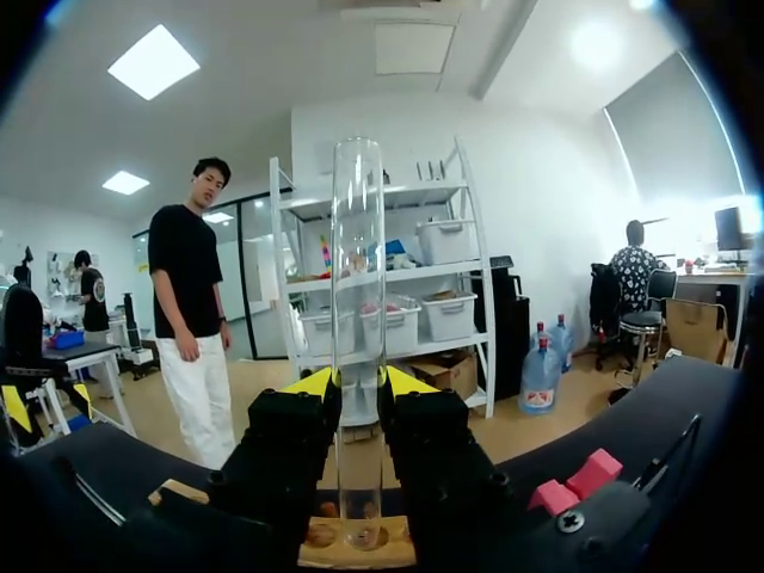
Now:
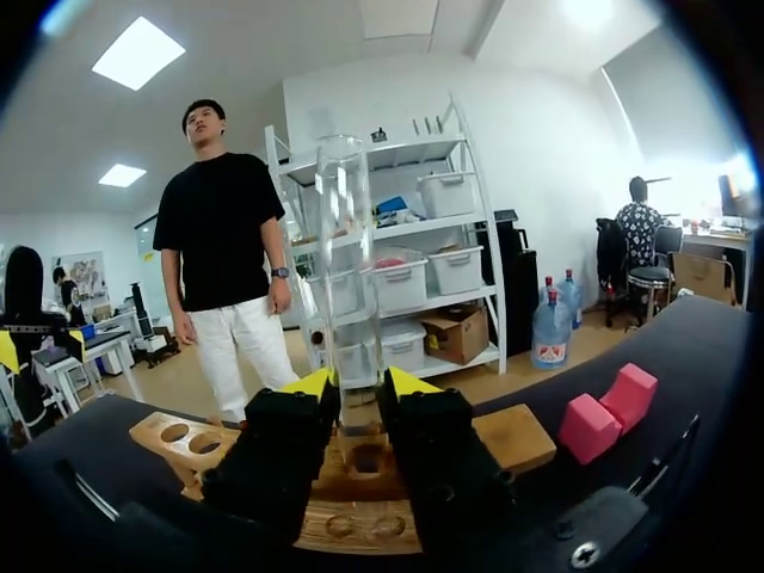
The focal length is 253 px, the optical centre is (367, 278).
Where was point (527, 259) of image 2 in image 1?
[520, 306]
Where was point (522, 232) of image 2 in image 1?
[516, 278]
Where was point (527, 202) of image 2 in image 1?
[523, 248]
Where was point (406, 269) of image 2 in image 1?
[399, 315]
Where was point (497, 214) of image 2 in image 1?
[493, 260]
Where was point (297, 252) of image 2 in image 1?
[291, 289]
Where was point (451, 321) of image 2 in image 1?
[441, 367]
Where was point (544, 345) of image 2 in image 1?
[532, 391]
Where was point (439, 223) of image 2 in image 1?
[435, 271]
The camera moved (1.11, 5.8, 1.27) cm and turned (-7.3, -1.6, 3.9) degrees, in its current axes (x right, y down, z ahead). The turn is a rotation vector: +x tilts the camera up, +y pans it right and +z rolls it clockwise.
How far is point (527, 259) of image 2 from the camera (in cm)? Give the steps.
In image 1: (520, 306)
Lens distortion: too large to triangulate
Depth by eye ≈ 141.0 cm
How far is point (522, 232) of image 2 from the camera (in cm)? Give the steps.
In image 1: (516, 278)
Lens distortion: too large to triangulate
Depth by eye ≈ 154.3 cm
